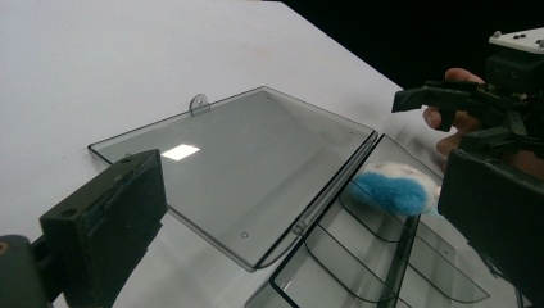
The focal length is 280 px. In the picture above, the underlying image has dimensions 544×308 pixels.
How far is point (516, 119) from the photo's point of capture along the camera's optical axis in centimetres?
24.3

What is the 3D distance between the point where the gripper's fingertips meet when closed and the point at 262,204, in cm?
8.6

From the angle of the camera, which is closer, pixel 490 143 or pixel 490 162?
pixel 490 162

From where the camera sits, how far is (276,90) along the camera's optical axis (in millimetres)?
312

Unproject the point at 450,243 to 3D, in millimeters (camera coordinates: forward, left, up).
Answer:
(245, -158, -79)

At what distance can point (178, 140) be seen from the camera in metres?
0.20

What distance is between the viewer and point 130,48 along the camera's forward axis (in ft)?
0.83

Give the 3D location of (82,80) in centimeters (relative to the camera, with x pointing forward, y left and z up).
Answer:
(20.2, 13.8, 5.4)

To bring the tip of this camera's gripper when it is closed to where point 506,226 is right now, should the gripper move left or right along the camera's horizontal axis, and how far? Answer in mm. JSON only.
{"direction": "right", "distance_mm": 49}

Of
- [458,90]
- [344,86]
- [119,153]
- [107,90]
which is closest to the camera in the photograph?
[119,153]

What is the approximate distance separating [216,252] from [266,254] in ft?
0.16

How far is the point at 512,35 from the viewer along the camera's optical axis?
264 mm

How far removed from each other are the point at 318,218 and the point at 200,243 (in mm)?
66

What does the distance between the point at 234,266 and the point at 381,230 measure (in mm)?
126

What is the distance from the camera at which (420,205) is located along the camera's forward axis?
196mm

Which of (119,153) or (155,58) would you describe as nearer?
(119,153)

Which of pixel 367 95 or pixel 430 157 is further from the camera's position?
pixel 367 95

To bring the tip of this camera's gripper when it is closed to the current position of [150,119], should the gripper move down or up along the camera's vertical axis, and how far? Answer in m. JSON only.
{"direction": "up", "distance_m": 0.027}

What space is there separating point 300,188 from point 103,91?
16.3cm

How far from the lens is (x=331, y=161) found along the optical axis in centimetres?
25.9

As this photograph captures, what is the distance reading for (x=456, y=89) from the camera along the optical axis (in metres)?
0.31

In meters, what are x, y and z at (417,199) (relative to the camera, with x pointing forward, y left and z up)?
(0.196, -0.103, -0.032)

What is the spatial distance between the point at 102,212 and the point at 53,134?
0.464ft

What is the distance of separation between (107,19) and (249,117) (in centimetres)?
17.2

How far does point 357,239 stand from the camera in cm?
20.3

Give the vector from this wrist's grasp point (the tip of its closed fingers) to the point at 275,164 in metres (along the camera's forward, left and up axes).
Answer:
(0.113, 0.007, -0.007)

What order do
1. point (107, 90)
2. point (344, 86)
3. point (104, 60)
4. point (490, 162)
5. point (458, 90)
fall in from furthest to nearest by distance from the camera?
point (344, 86)
point (458, 90)
point (104, 60)
point (107, 90)
point (490, 162)
